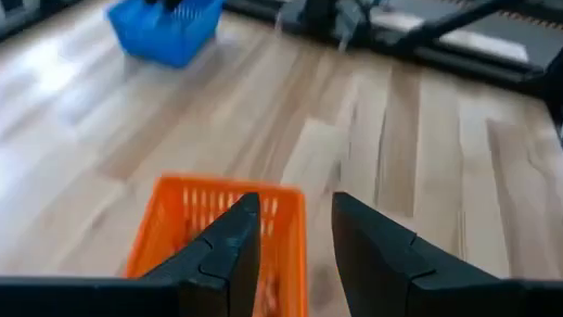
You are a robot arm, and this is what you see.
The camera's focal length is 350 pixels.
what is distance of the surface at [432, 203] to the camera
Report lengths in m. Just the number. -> 0.361
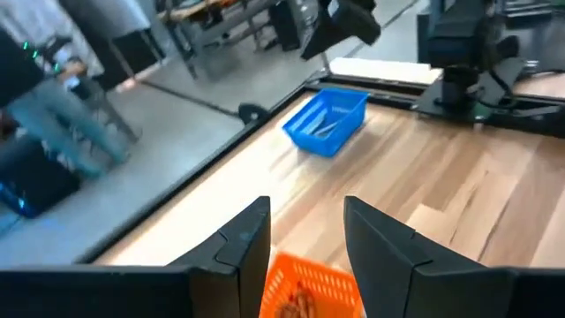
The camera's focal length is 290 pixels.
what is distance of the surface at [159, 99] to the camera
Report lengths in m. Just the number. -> 3.733
